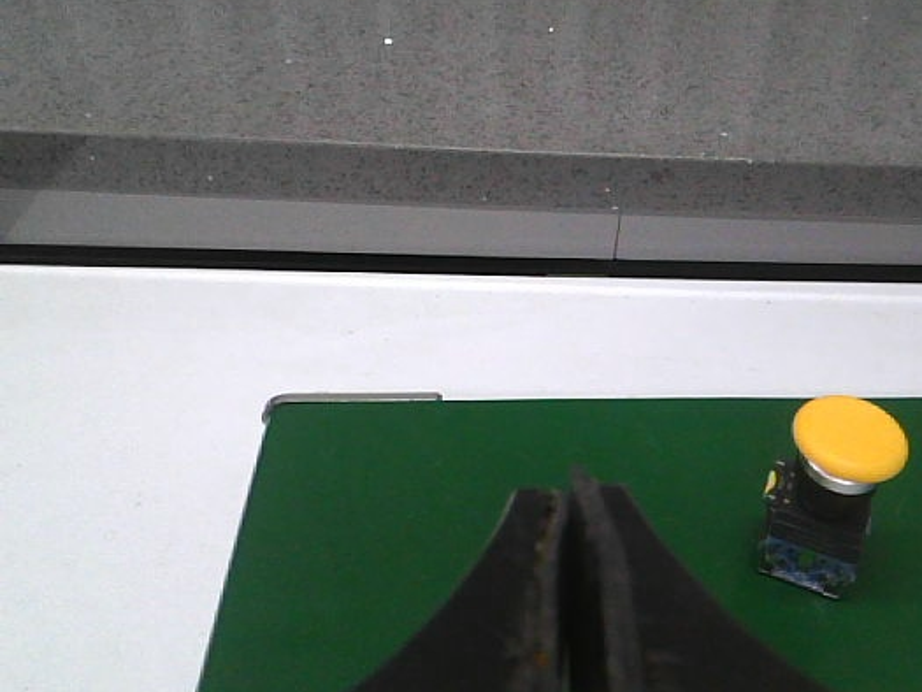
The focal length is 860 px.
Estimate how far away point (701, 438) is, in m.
0.39
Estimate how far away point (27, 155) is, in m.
0.52
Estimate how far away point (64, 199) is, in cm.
54.3
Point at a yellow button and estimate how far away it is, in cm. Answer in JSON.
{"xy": [845, 432], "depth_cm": 30.0}
